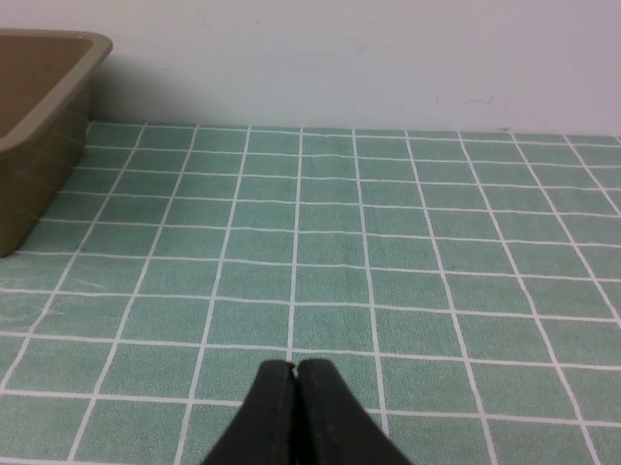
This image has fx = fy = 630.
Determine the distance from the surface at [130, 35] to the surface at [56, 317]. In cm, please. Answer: ~29.4 centimeters
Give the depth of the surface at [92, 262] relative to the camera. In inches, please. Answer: ~16.0 inches
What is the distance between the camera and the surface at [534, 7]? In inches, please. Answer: ~21.3 inches
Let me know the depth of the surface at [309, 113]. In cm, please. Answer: ~59.3 centimeters
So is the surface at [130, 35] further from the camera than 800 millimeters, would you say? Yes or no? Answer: no
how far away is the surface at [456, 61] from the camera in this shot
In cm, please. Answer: ~56.7 centimeters
